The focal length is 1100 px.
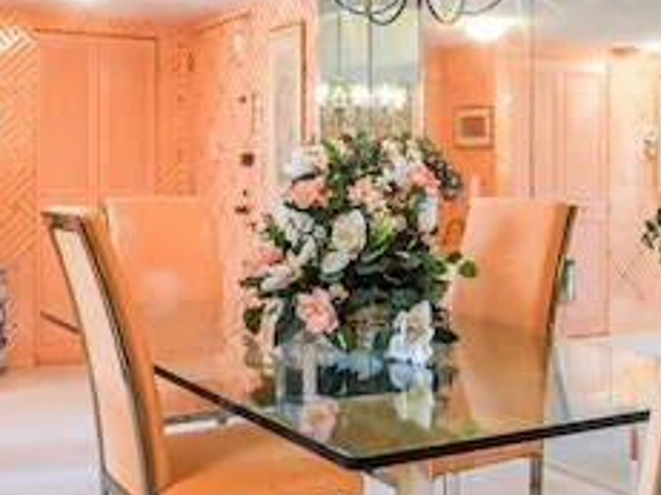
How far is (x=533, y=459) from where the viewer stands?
284 cm

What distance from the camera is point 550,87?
465cm

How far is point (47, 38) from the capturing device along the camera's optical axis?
740 centimetres

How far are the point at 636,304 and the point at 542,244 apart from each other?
108 cm

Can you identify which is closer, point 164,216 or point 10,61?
point 164,216

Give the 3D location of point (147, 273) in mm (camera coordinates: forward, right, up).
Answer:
(3811, -621, -94)

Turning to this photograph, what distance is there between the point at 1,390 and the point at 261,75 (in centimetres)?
235

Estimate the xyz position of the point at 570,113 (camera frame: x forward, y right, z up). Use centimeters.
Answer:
(460, 100, 55)

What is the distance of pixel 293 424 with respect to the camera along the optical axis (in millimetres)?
1866

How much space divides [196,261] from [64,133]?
154 inches

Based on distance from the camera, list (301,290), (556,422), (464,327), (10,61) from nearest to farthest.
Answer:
1. (556,422)
2. (301,290)
3. (464,327)
4. (10,61)

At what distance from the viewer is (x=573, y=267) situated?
4.32 m

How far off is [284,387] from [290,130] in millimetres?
4171

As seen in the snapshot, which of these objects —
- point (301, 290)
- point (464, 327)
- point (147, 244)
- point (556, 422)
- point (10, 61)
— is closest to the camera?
point (556, 422)

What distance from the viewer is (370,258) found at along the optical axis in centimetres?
241

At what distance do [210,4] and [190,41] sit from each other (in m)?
0.80

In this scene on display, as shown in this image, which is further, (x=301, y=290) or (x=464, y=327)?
(x=464, y=327)

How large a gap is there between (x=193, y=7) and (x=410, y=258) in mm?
4975

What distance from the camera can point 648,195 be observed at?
166 inches

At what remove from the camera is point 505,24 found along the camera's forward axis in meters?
4.84

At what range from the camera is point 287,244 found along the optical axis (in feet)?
8.21

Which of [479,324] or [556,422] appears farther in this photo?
[479,324]

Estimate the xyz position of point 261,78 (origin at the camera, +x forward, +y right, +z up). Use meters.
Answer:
(6.61, -0.39, 0.97)
